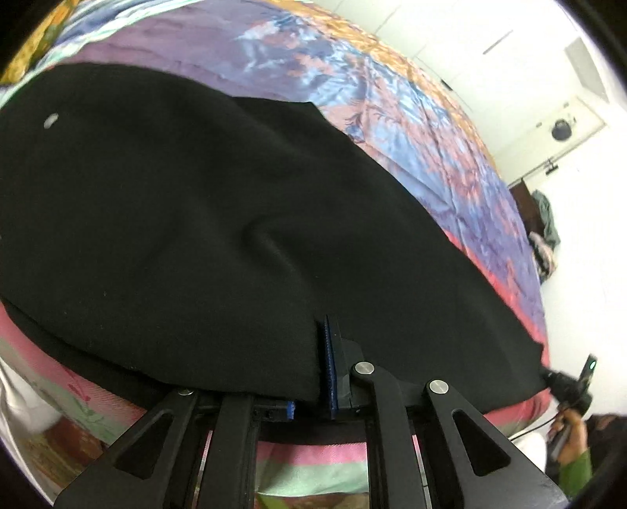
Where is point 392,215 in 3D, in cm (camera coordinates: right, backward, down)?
(6.3, -17.5, -3.3)

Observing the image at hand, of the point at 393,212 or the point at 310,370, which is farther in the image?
the point at 393,212

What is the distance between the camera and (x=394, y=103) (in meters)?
0.385

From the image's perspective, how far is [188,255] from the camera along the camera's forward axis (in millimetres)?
97

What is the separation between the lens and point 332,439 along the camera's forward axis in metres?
0.101

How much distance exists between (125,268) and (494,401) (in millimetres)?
320

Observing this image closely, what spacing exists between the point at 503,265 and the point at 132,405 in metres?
0.558

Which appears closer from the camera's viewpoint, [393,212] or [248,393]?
[248,393]

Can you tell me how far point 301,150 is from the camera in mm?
162

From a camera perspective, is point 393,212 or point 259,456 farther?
point 393,212

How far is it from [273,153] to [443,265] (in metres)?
0.164

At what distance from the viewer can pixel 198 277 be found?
0.094m

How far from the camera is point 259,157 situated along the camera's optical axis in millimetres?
138

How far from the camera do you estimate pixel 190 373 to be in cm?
6.5

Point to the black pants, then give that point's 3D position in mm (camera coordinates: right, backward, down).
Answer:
(195,219), at (-56, -107, -19)

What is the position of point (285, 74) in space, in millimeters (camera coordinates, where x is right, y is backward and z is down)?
(-34, -253, -248)

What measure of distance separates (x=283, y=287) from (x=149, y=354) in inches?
2.58

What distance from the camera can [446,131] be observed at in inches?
19.57
